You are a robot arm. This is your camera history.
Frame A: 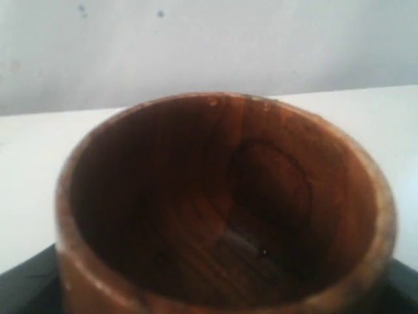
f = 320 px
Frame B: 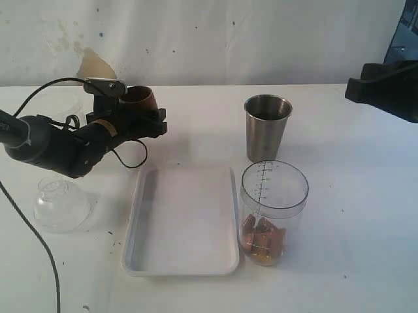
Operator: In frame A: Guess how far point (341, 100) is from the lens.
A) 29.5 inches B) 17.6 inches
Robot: B)
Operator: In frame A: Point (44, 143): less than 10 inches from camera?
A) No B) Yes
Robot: A)
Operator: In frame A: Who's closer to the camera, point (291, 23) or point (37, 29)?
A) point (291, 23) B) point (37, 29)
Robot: B)
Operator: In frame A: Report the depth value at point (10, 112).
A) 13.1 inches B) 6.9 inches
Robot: A)
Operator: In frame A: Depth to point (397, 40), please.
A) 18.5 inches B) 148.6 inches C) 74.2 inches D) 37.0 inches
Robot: A)
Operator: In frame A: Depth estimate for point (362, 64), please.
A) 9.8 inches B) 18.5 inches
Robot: B)
